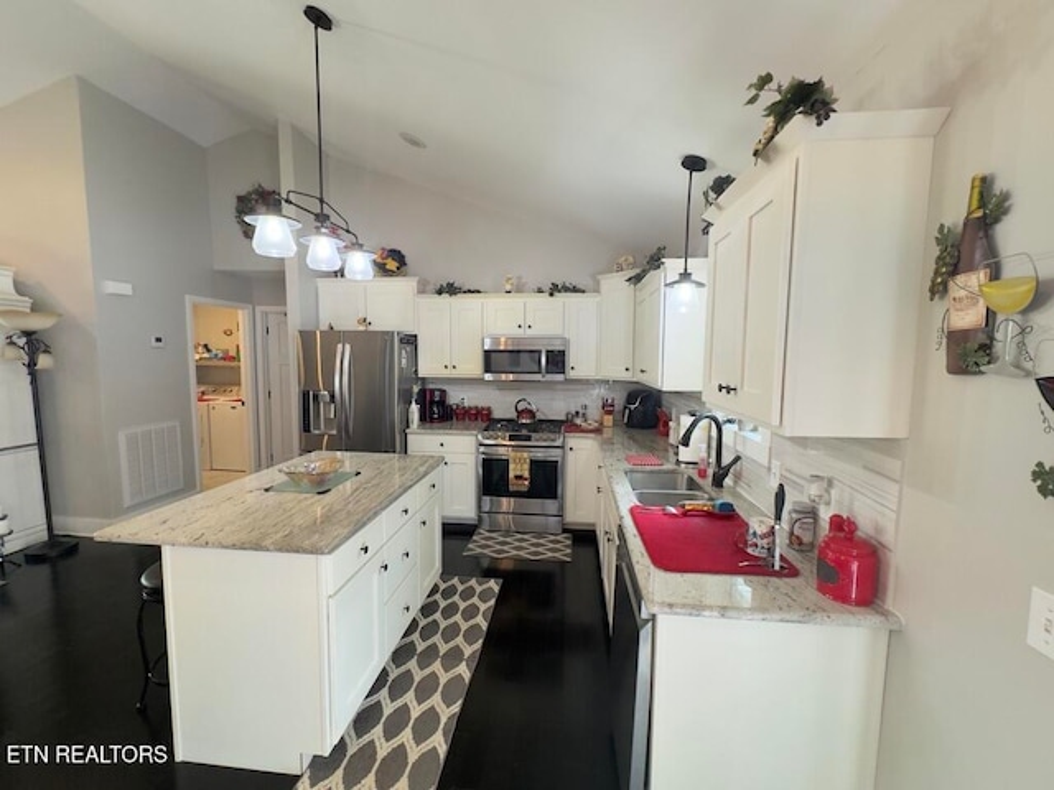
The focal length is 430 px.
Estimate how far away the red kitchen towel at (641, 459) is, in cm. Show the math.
Opposite edges: (625, 460), (661, 460)
Physical size ≈ 22.7 cm
Apparent size = 661 − 625 = 36 px
Depth = focal length × physical size / apparent size = 430 × 22.7 / 36 = 271.1 cm
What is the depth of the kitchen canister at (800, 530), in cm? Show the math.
Opposite edges: (802, 500), (802, 552)
Physical size ≈ 19.1 cm
Apparent size = 552 − 500 = 52 px
Depth = focal length × physical size / apparent size = 430 × 19.1 / 52 = 157.9 cm
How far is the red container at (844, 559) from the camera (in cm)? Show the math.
Opposite edges: (846, 515), (846, 605)
Physical size ≈ 25.6 cm
Apparent size = 605 − 515 = 90 px
Depth = focal length × physical size / apparent size = 430 × 25.6 / 90 = 122.3 cm
